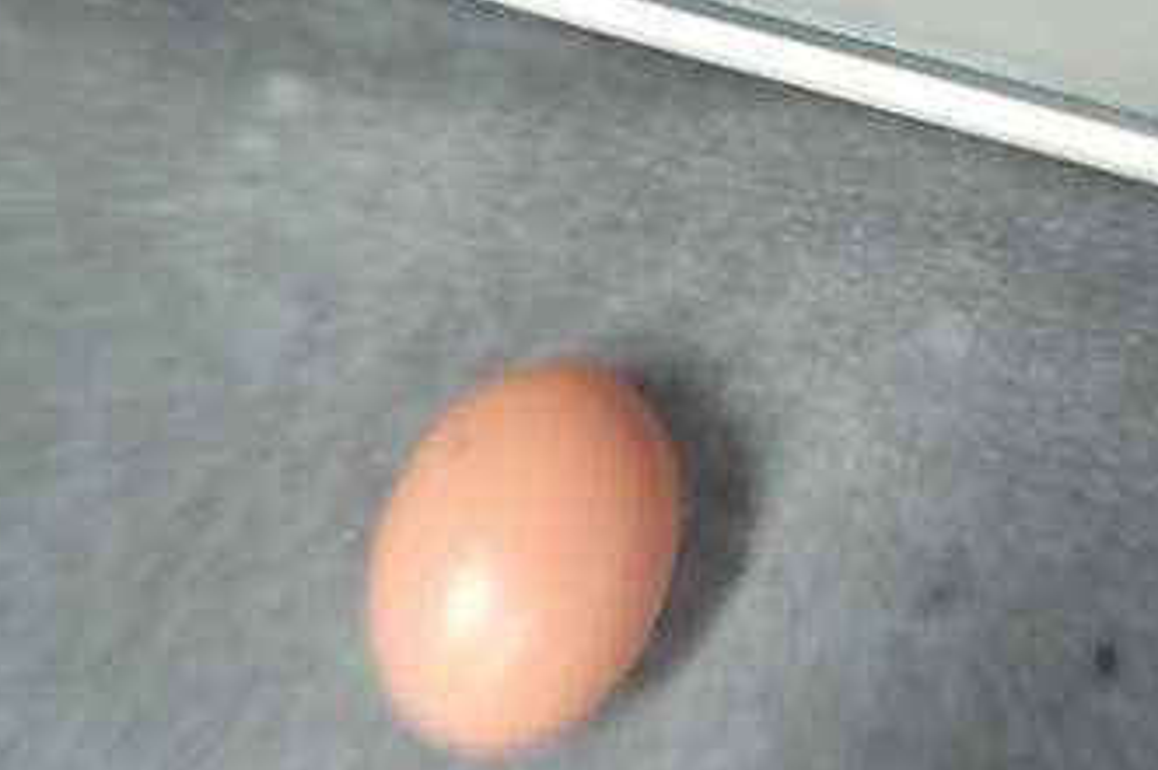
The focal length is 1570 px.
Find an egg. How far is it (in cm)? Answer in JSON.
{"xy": [526, 540], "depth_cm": 21.9}
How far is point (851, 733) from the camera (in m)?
0.236
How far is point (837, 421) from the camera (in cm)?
24.8
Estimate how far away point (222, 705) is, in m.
0.267
